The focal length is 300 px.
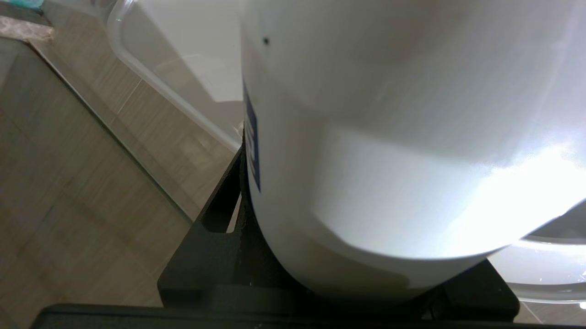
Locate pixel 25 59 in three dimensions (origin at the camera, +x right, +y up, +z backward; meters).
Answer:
(-0.576, 0.226, -0.623)

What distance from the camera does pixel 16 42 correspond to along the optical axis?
0.613m

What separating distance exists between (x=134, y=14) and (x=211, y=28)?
0.209ft

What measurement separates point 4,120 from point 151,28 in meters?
0.719

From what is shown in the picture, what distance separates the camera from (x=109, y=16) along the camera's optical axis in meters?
0.243

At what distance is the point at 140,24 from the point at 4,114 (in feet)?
2.319

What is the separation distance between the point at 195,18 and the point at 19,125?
706mm

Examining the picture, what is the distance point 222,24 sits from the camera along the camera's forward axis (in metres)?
0.240

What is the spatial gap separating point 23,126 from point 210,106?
2.221 feet

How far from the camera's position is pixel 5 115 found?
683 mm

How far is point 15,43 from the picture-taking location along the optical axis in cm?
61.4

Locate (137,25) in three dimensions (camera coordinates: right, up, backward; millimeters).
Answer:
(-132, 117, -244)

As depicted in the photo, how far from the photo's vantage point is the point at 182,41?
0.247 metres

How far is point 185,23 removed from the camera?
0.790 feet

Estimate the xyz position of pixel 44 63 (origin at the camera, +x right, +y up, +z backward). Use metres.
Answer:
(-0.527, 0.214, -0.613)

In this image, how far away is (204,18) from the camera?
23.8 cm

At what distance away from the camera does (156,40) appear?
248 millimetres

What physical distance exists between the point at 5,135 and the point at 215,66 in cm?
75.0
